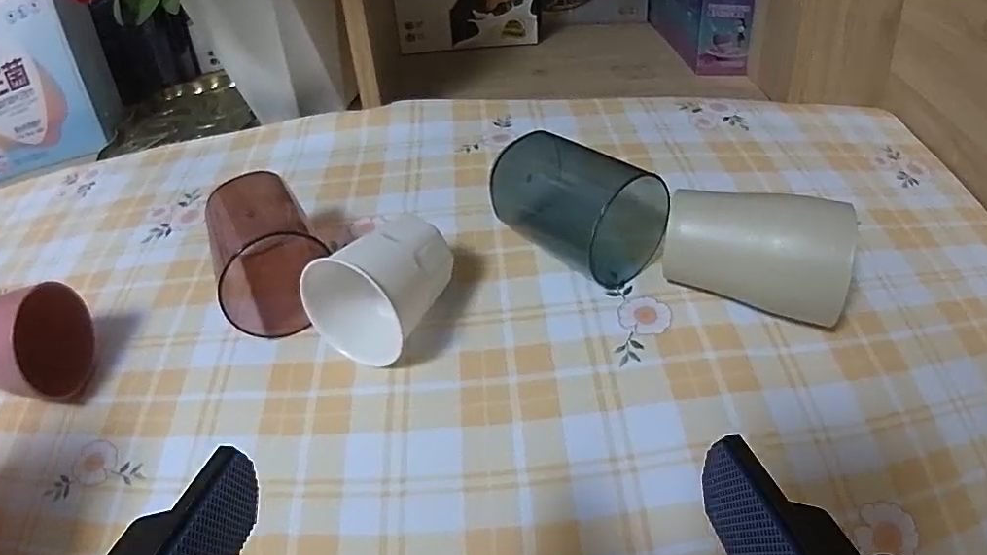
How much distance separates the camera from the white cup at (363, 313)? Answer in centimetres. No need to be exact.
Roughly 32 cm.
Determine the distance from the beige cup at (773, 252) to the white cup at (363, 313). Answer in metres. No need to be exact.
Roughly 0.22 m.
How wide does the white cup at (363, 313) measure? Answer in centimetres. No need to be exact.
Roughly 5 cm.
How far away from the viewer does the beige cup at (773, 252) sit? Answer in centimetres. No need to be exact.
Roughly 29 cm.
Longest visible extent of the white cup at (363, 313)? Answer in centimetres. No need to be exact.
Roughly 8 cm.
